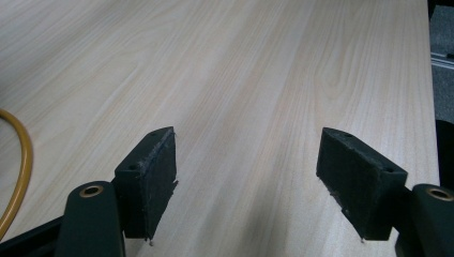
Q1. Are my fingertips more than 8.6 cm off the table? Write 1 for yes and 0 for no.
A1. 0

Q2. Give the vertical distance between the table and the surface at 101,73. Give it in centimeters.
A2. 0.0 cm

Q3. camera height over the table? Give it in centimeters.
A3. 13.8 cm

